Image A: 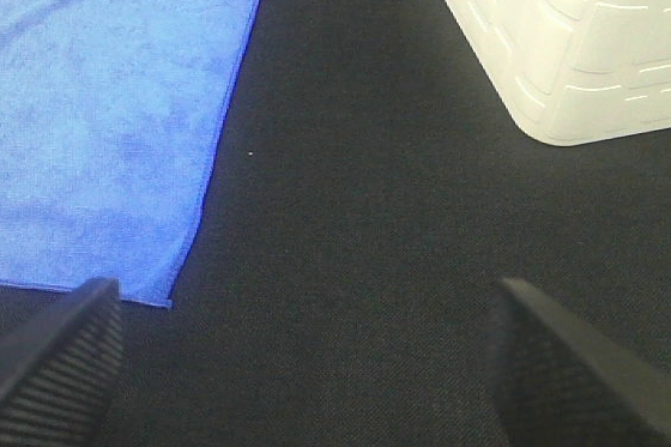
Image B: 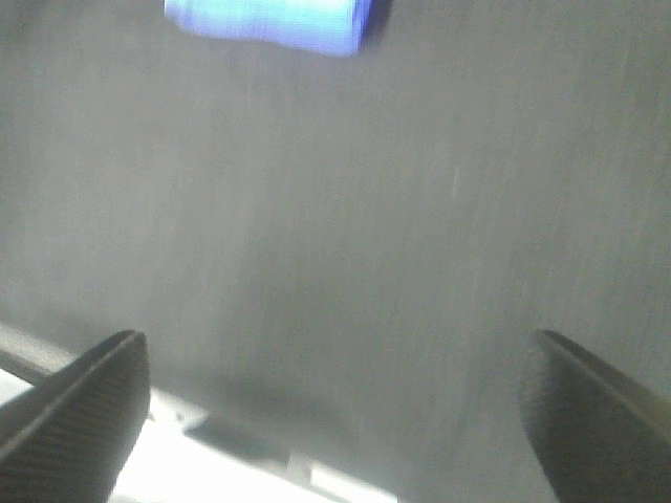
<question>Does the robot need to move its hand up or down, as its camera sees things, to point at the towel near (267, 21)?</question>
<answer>Shift up, then it points at the towel near (267, 21).</answer>
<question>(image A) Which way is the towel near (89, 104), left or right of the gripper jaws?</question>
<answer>That's left.</answer>
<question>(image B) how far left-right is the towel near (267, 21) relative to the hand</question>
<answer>Estimate: 1.9 inches to the left.</answer>
